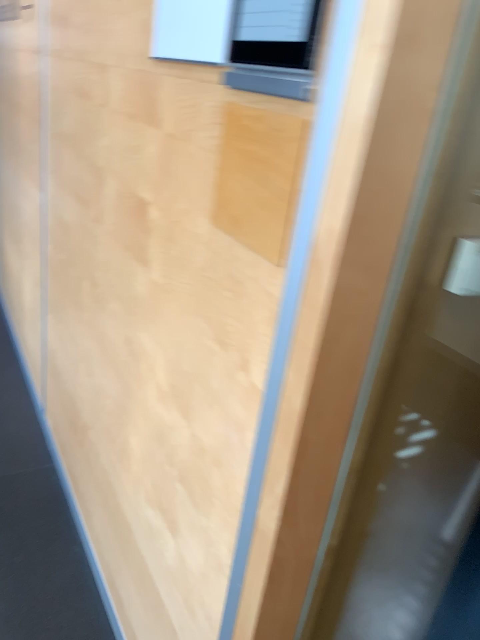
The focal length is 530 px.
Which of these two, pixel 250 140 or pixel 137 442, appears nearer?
pixel 250 140

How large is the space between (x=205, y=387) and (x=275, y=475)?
0.23m

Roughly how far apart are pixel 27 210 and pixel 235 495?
6.34 ft

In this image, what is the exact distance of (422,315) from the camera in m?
0.78

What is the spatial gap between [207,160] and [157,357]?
44 centimetres

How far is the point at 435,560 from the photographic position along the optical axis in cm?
116

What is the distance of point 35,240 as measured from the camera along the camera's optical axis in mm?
2383

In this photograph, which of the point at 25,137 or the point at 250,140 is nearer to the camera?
the point at 250,140

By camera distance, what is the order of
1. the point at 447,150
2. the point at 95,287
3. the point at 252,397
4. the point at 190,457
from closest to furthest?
the point at 447,150, the point at 252,397, the point at 190,457, the point at 95,287

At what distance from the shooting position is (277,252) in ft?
2.31

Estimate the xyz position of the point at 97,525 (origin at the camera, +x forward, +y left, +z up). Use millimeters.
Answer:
(1619, 433, -648)

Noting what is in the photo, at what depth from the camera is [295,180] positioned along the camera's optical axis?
667 millimetres

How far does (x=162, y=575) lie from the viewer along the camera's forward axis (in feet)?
3.96

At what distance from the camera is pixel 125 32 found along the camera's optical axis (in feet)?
4.02

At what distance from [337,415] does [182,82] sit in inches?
25.8

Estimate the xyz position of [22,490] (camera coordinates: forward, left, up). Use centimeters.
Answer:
(208, 85, -70)

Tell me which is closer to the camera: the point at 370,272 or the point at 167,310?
the point at 370,272

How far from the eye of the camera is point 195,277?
95cm

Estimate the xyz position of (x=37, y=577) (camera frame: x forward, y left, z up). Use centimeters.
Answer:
(174, 66, -87)

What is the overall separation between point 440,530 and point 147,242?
0.89 metres

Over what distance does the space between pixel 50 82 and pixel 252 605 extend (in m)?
1.64

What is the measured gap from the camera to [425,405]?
0.90m

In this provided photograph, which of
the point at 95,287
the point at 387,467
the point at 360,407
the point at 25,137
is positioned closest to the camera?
the point at 360,407
